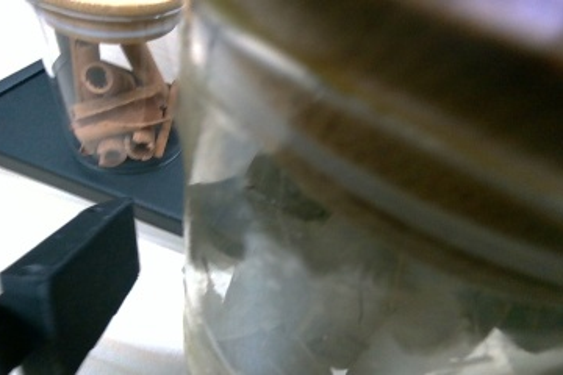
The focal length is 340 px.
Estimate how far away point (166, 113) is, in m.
0.182
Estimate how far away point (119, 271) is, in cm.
7.5
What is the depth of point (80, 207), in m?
0.186
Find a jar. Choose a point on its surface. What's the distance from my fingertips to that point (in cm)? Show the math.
Where the fingertips would meet: pixel (289, 206), depth ≈ 11.2 cm
Jar: pixel (111, 57), depth ≈ 14.1 cm
Forward = object depth − fingertip depth = 14.1 − 11.2 = 2.9 cm
Right of the fingertips ≈ -7.1 cm
Down from the fingertips ≈ -6.1 cm
Distance = √(forward² + right² + down²) = √(2.9² + (-7.1)² + (-6.1)²) = 9.8 cm
